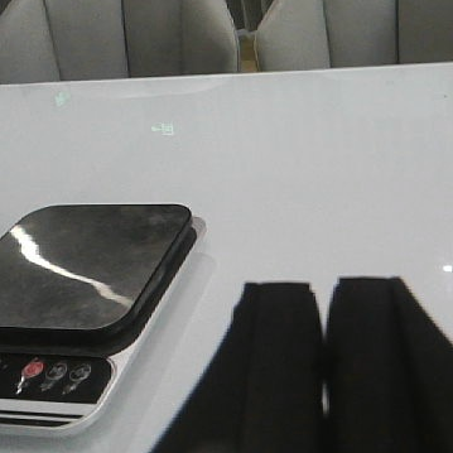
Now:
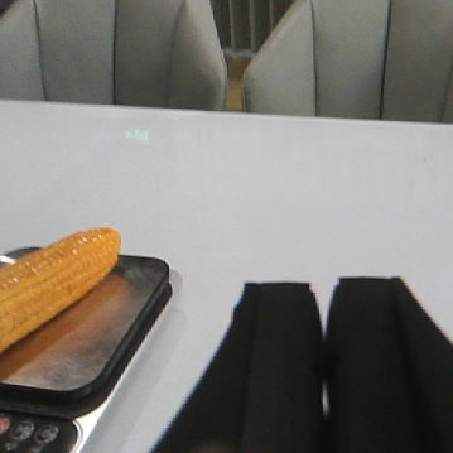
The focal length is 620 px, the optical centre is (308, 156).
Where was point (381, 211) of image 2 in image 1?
[404, 147]
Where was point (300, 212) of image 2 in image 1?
[322, 155]
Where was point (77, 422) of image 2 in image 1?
[110, 359]
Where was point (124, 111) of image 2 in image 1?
[136, 82]
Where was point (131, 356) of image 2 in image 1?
[160, 295]
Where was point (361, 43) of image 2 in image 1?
out of view
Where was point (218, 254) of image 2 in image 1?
[241, 200]
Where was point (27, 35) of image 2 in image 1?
[36, 19]
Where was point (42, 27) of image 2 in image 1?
[50, 8]
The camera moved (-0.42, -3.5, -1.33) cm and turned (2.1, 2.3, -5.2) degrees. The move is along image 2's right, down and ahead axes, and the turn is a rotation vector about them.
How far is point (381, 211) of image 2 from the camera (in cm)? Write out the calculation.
Match in image 1: (404, 147)
Lens distortion: small
Corrected for the turn = (404, 147) rotated by (-2.1, -2.3, 5.2) degrees = (378, 177)
Parallax in y = 177 − 211 = -34 px
Pixels from centre = 177 − 156 = 21 px
Depth = (focal length × move down − pixels from centre × move ahead) ÷ parallax = (620 × (-3.5) − 21 × (-1.33)) ÷ (-34) = (-2170 − (-27.93)) ÷ (-34) = -2142.07 ÷ (-34) = 63.0 cm
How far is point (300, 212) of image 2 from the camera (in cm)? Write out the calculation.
Match in image 1: (322, 155)
Lens distortion: small
Corrected for the turn = (322, 155) rotated by (-2.1, -2.3, 5.2) degrees = (296, 178)
Parallax in y = 178 − 212 = -34 px
Pixels from centre = 178 − 156 = 22 px
Depth = (focal length × move down − pixels from centre × move ahead) ÷ parallax = (620 × (-3.5) − 22 × (-1.33)) ÷ (-34) = (-2170 − (-29.26)) ÷ (-34) = -2140.74 ÷ (-34) = 63.0 cm
